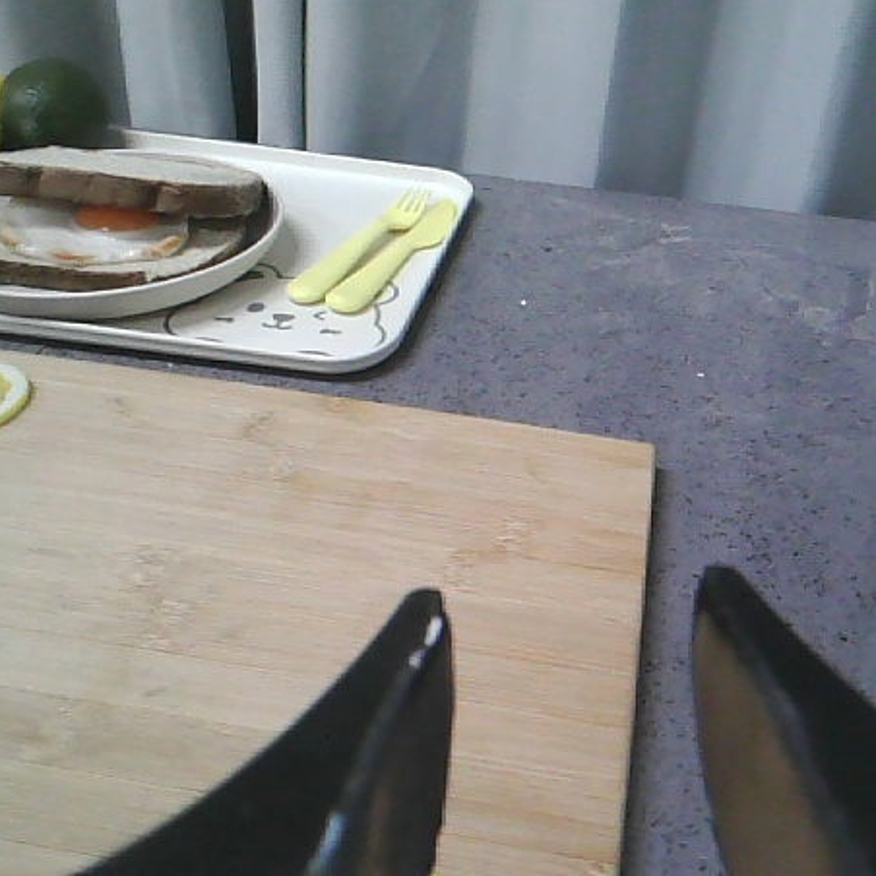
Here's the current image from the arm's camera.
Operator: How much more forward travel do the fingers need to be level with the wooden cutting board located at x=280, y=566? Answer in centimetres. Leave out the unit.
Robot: 20.4
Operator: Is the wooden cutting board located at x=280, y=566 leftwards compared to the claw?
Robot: yes
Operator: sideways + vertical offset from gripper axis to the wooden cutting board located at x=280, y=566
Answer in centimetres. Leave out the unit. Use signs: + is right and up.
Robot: [-10.7, -11.1]
